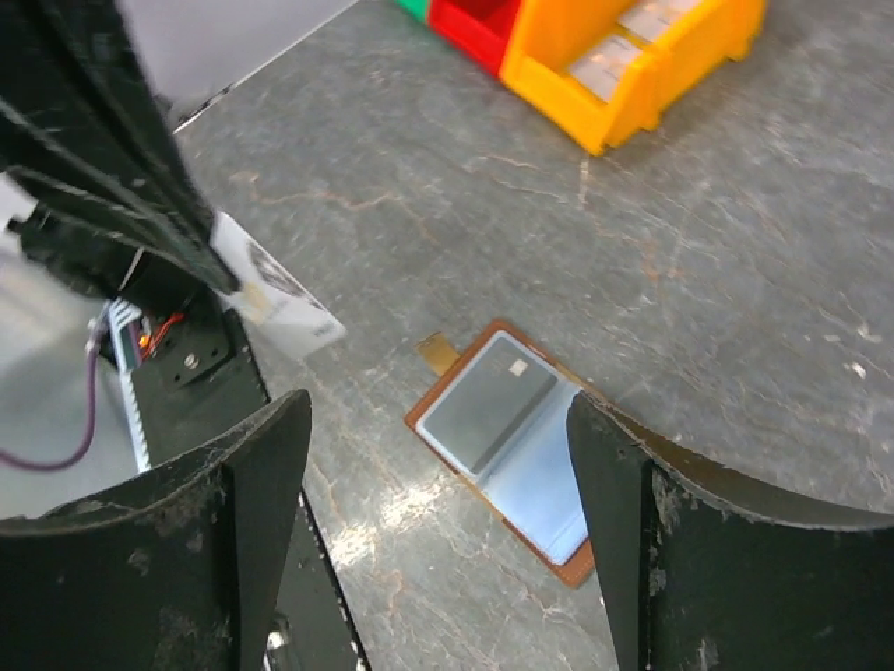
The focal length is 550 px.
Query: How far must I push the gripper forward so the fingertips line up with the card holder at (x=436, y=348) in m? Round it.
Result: Approx. 0.18m.
